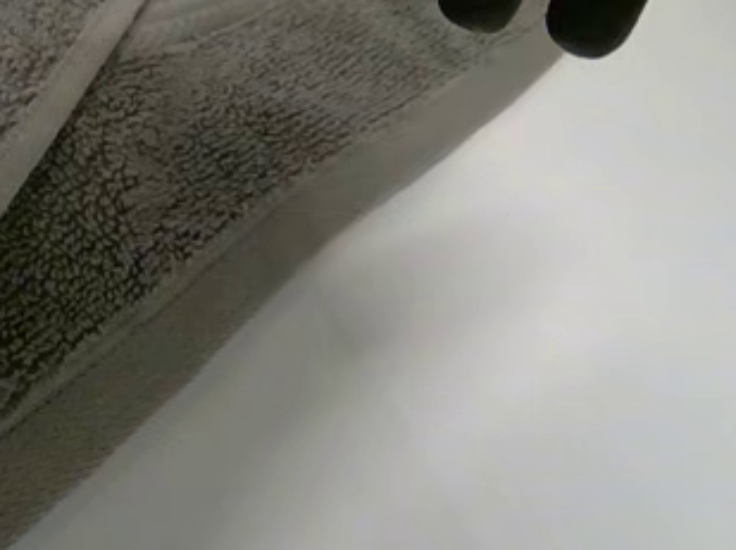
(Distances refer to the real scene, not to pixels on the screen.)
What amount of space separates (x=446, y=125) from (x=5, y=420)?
172mm

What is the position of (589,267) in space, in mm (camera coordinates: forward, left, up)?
(290, -65, 3)

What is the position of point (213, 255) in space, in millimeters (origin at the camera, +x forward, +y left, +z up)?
(216, 36, 4)

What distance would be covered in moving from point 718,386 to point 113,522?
192mm

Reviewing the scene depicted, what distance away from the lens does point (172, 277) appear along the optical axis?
207 mm

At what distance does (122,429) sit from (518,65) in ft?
0.702

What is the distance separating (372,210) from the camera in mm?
254

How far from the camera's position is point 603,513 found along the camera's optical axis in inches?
9.44

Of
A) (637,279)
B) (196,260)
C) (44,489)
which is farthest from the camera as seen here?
(637,279)

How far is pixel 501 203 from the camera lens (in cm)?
28.5

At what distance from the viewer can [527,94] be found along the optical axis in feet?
1.083

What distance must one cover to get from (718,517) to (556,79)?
0.522 feet

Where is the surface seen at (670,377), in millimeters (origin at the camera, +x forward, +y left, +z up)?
(283, -85, -28)

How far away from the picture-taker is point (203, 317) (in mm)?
205

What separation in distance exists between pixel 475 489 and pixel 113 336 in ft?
0.291

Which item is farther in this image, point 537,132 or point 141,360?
point 537,132

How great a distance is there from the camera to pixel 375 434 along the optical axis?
214 mm

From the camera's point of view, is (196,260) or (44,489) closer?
(44,489)

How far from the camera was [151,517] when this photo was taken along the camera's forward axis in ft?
0.574

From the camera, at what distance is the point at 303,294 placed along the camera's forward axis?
225mm

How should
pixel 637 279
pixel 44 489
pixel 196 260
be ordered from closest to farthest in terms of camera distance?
1. pixel 44 489
2. pixel 196 260
3. pixel 637 279

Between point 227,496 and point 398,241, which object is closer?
point 227,496

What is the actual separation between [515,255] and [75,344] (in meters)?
0.136
